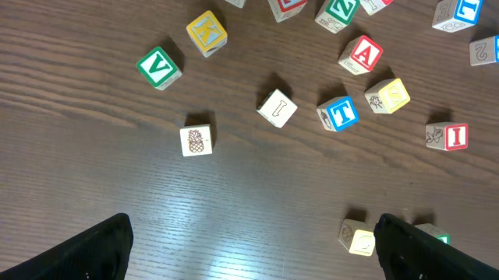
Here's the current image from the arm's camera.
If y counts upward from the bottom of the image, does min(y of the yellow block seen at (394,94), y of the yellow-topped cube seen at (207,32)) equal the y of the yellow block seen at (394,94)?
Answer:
yes
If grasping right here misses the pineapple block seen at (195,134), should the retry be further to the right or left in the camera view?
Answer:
left
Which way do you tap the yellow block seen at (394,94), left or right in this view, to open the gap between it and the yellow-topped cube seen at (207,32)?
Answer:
right
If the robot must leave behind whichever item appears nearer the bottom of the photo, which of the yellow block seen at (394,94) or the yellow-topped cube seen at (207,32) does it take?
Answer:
the yellow-topped cube
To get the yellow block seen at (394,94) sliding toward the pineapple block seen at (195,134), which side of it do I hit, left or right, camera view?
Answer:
right
